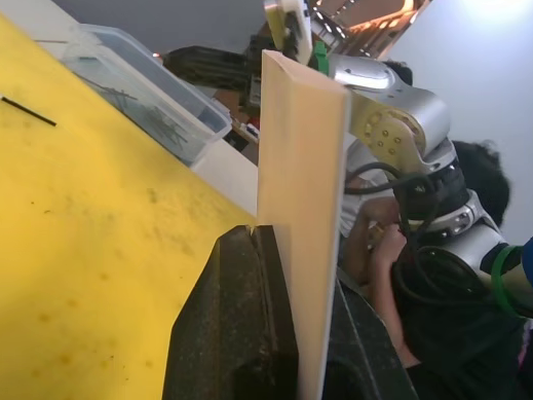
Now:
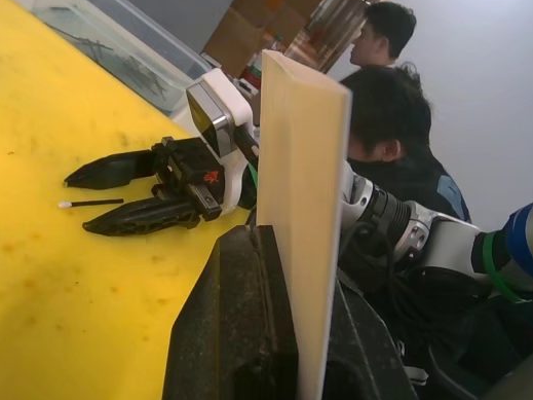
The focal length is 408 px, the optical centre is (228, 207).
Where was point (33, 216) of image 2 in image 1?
[71, 281]
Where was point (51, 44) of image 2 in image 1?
[82, 95]
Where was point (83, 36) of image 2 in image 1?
[109, 85]
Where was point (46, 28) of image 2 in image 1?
[76, 78]
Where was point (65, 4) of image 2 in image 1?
[92, 54]
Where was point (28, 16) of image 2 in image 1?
[58, 66]
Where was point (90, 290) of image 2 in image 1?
[129, 364]
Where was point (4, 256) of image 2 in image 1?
[45, 328]
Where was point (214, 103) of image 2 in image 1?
moved
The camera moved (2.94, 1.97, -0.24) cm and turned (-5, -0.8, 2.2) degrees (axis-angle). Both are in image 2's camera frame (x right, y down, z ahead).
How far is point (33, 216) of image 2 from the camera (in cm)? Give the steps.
Same point in image 1: (71, 281)
Lens distortion: small
With the camera's turn undone = (71, 281) rotated by (5, 0.8, -2.2) degrees = (82, 250)
Disparity in x = 82 − 33 = 49 px
Pixels from centre = 82 − 228 = -146 px
Depth = (focal length × move right − pixels from centre × move ahead) / disparity = (408 × 2.94 − (-146) × (-0.24)) / 49 = (1199.52 − 35.04) / 49 = 1164.48 / 49 = 23.8 cm
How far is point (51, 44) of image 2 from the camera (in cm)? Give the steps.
Same point in image 1: (82, 95)
Lens distortion: small
With the camera's turn undone = (82, 95) rotated by (5, 0.8, -2.2) degrees = (79, 62)
Disparity in x = 79 − 51 = 28 px
Pixels from centre = 79 − 228 = -149 px
Depth = (focal length × move right − pixels from centre × move ahead) / disparity = (408 × 2.94 − (-149) × (-0.24)) / 28 = (1199.52 − 35.76) / 28 = 1163.76 / 28 = 41.6 cm
